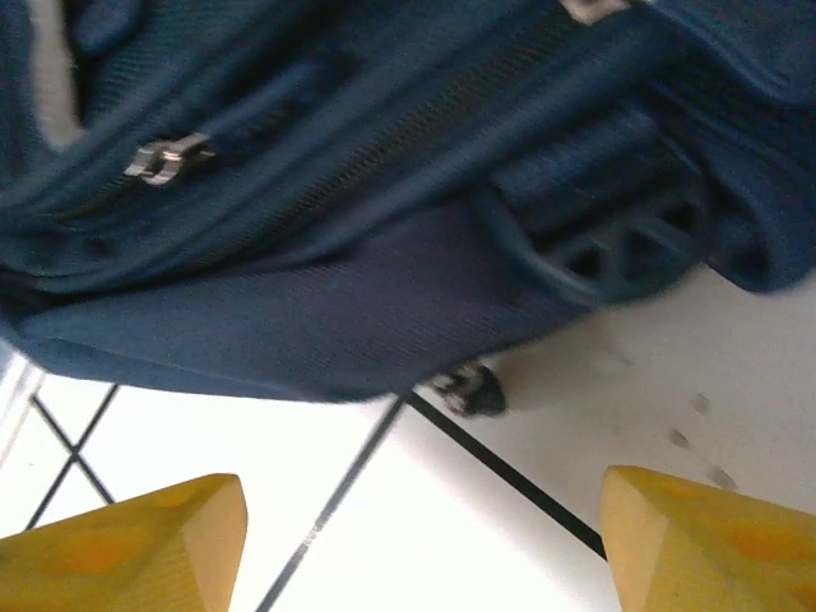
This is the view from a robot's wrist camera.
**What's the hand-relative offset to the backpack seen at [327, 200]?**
18 mm left, 48 mm up and 30 mm forward

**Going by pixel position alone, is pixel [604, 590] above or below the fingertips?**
below

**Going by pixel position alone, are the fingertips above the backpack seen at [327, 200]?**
no

